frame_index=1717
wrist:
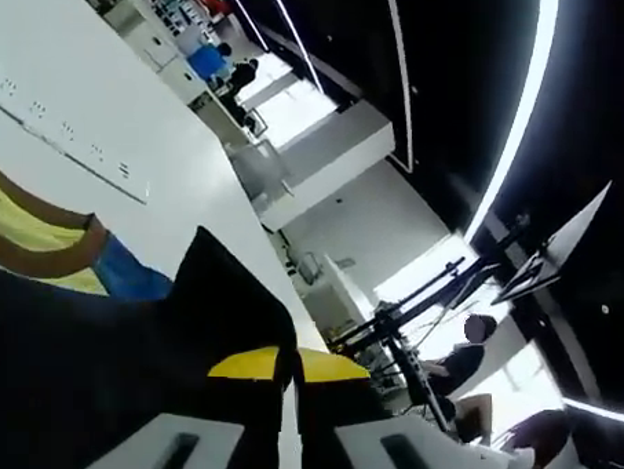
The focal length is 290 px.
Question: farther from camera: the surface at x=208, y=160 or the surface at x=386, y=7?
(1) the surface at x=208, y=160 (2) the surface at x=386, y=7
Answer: 2

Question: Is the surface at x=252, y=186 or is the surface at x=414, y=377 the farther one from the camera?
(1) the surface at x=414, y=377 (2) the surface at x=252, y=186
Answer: 2

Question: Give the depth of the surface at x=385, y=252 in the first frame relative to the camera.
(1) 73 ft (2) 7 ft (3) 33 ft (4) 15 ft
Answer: 4

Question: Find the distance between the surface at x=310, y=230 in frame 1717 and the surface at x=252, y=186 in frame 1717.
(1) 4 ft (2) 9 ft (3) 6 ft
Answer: 2

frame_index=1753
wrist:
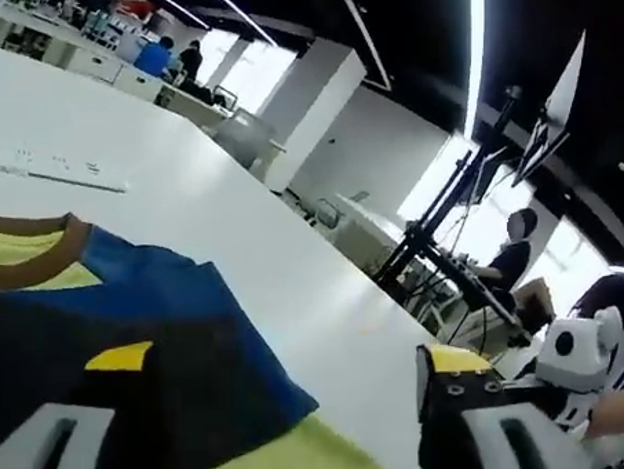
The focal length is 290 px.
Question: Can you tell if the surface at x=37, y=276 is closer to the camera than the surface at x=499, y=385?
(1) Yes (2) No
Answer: 2

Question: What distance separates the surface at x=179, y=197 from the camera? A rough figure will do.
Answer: 1 ft

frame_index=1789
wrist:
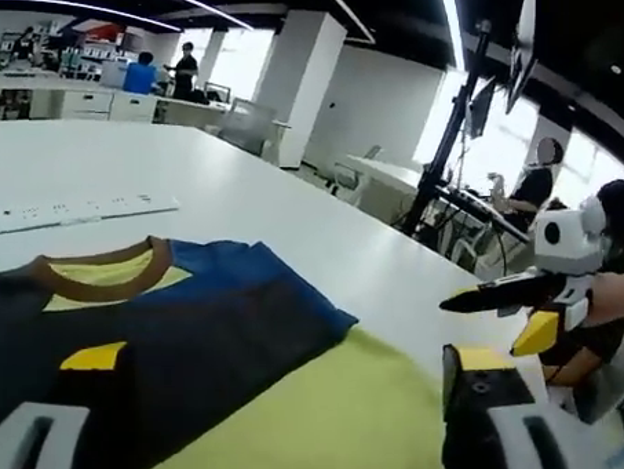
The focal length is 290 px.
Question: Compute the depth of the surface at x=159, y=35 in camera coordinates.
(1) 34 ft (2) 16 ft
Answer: 2

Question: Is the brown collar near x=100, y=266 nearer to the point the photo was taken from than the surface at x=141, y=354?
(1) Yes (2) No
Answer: 2

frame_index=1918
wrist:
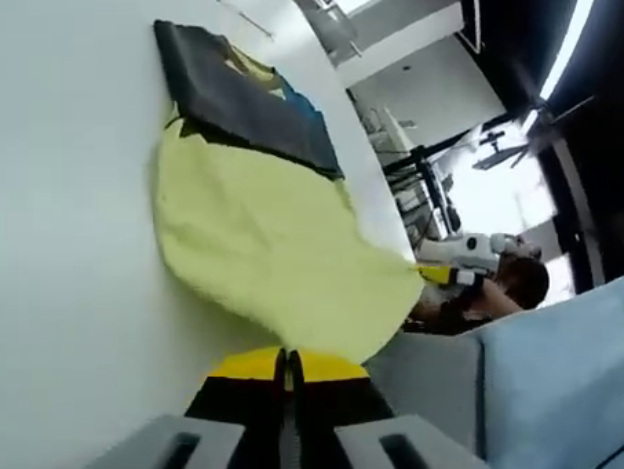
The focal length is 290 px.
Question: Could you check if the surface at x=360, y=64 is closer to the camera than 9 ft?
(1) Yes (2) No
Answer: 2

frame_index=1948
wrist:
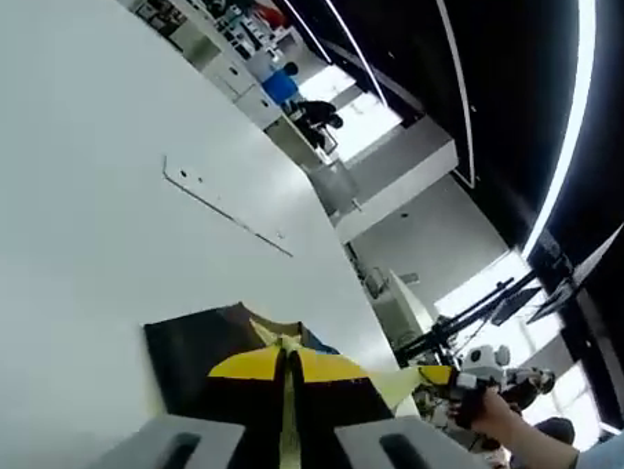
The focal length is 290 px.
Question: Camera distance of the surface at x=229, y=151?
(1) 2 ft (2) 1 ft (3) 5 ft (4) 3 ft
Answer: 1

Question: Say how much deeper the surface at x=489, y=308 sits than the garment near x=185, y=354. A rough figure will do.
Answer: 2 ft

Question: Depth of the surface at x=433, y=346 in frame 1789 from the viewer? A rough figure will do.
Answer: 1 ft

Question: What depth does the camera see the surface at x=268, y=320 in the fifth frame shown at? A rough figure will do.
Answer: 1 ft

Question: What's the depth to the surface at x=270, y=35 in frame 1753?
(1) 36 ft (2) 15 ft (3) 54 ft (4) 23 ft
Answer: 2

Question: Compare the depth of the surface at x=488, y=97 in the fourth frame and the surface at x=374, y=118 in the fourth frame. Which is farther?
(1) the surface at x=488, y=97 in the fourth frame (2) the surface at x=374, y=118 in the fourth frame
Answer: 1

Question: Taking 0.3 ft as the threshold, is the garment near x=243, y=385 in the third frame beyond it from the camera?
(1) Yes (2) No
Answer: 1

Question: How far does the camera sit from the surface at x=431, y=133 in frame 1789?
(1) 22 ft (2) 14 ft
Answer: 2

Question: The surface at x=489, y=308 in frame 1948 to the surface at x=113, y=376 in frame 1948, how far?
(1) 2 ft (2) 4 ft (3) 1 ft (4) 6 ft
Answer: 2

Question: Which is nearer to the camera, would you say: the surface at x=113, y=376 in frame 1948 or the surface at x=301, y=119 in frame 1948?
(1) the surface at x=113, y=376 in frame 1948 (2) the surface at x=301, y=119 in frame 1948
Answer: 1

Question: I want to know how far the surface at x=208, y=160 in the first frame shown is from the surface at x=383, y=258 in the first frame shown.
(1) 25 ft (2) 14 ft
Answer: 2

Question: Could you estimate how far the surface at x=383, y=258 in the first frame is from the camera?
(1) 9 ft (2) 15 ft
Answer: 2

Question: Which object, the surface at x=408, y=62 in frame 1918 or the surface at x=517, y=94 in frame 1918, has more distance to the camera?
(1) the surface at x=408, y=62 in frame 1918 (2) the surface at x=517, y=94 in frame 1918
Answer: 1

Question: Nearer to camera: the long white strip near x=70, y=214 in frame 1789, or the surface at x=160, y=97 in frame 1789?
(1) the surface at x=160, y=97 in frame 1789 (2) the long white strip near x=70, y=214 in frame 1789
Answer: 2

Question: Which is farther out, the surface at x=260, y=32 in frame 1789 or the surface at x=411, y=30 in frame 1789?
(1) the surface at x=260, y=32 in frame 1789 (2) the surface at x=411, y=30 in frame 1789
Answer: 1

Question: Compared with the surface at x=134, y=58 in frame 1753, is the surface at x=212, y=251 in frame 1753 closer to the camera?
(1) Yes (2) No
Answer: 1

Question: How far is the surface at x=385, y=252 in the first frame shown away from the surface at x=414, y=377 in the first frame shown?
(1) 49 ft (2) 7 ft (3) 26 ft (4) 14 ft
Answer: 4

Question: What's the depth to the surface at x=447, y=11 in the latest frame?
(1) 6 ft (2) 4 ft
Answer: 1

